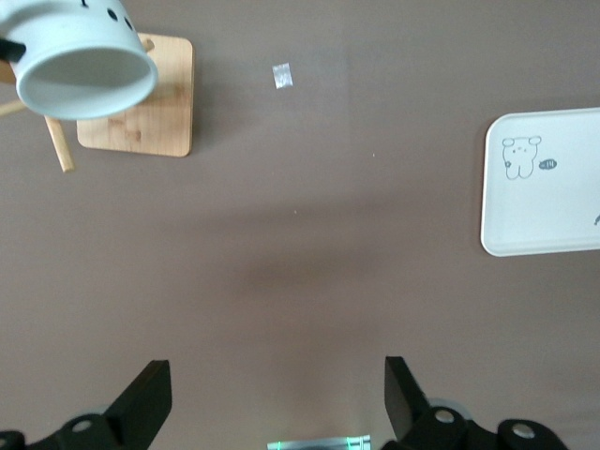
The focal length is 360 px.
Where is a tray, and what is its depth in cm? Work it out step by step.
Pixel: (540, 208)
Edges: (540, 112), (540, 253)
Span in the image = 253 - 112 = 141 px
Actual span ≈ 21.8 cm
Depth = focal length · actual span / span in the image = 360 · 21.8 / 141 = 55.7 cm
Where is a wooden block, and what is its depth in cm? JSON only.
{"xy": [155, 127], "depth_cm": 52.0}
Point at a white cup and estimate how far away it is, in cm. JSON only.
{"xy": [84, 66], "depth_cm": 30.6}
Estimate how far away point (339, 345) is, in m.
0.62
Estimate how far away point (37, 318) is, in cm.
59.7
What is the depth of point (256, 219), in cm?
56.4
